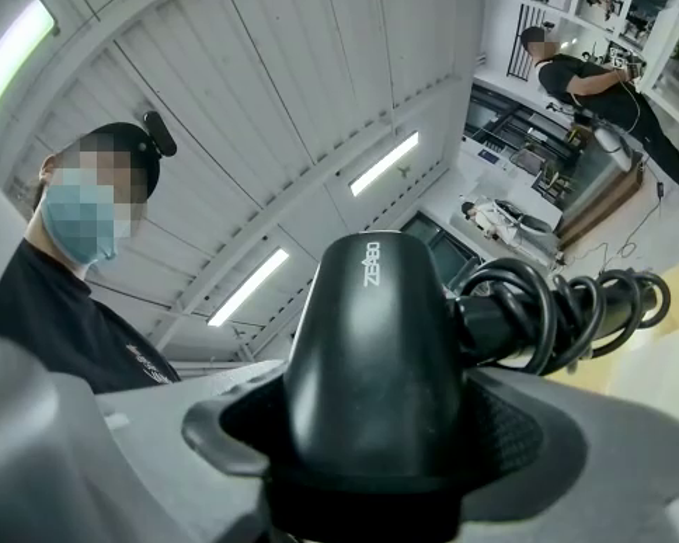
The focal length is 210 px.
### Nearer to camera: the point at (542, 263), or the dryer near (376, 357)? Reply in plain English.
That would be the dryer near (376, 357).

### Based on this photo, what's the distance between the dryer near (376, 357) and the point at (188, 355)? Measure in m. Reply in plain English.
They're about 3.97 m apart.

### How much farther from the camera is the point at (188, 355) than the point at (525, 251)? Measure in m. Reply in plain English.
It's 0.74 m deeper.

